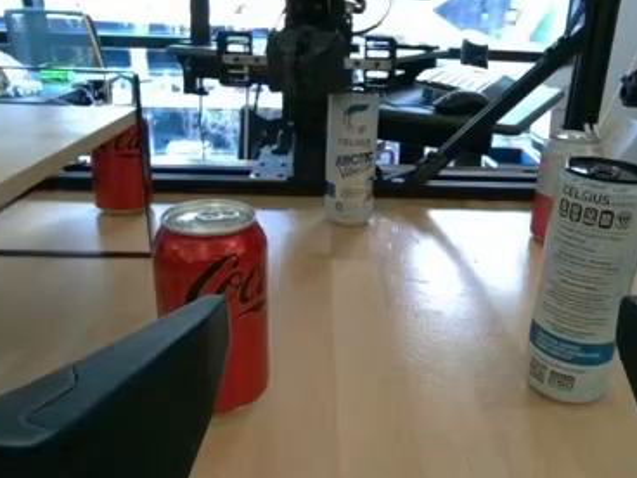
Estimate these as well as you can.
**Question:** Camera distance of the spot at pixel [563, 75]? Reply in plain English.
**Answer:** The spot at pixel [563, 75] sits 75.2 centimeters from the camera.

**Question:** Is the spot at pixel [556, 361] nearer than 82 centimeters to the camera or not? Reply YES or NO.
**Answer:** YES

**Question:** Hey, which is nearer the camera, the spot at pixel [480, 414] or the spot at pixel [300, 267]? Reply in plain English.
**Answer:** The nearer to the camera, of the spot at pixel [480, 414] and the spot at pixel [300, 267], is the spot at pixel [480, 414].

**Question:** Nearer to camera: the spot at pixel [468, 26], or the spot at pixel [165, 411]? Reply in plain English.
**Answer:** Weighing the spot at pixel [468, 26] against the spot at pixel [165, 411] for camera distance, the nearer is the spot at pixel [165, 411].

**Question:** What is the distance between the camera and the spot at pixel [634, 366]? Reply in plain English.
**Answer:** The spot at pixel [634, 366] is at a depth of 9.6 centimeters.

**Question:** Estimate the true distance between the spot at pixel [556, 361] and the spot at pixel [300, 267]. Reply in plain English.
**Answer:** Between the spot at pixel [556, 361] and the spot at pixel [300, 267], the distance is 26.5 centimeters.

